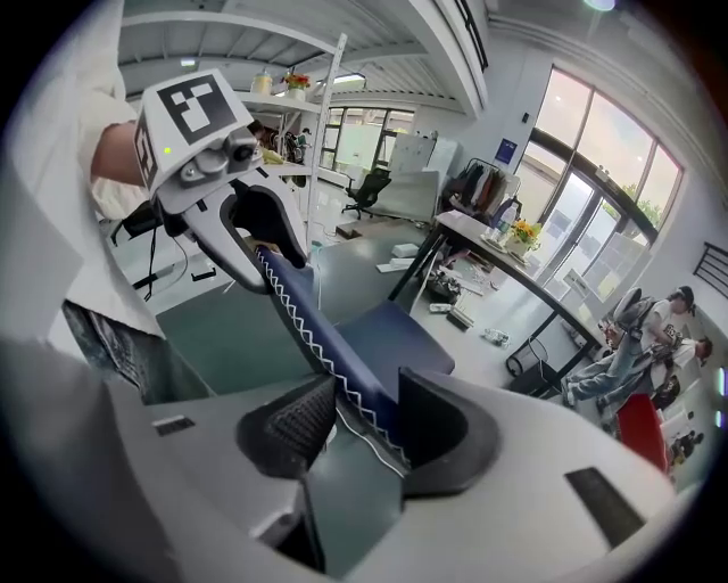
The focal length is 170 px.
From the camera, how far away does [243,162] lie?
0.361 ft

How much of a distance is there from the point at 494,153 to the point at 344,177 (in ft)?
13.21

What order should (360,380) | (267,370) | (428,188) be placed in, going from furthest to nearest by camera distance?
(428,188), (267,370), (360,380)

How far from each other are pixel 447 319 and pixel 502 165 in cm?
333.2

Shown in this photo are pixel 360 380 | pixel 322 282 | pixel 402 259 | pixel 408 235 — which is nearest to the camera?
pixel 360 380

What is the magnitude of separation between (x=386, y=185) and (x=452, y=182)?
1322 mm

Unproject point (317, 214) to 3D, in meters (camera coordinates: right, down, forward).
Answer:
(-0.932, -1.352, 3.078)

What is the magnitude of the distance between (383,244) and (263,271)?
2038mm

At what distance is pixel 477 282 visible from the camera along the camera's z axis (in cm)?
200.6

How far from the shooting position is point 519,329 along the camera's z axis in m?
1.52

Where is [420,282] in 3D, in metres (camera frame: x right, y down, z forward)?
(0.532, -0.021, 1.645)

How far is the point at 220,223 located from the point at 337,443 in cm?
96.8

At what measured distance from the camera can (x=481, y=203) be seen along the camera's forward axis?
262.0 cm

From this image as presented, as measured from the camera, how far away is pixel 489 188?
2.46 metres

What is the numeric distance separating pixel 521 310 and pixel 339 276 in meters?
2.40

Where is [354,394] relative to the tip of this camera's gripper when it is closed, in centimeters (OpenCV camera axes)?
(-0.1, 1.5, -1.1)

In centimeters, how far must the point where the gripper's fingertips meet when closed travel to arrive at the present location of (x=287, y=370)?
90.0

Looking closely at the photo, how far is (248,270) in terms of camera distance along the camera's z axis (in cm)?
12.5

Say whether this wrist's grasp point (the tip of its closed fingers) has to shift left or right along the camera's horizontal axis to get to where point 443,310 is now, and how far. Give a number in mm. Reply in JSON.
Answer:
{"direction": "right", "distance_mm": 672}

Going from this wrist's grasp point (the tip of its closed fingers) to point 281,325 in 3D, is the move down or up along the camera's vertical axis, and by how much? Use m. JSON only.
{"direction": "down", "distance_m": 0.191}

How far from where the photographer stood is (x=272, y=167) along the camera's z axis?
89.8cm

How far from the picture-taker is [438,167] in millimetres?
2826

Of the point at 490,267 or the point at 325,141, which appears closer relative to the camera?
the point at 490,267

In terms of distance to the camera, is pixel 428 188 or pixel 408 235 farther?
pixel 428 188

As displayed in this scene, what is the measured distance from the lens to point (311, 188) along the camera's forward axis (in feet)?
3.78

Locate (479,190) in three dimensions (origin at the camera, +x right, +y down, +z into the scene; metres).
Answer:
(2.057, -1.720, 2.552)

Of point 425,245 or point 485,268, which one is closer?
point 425,245
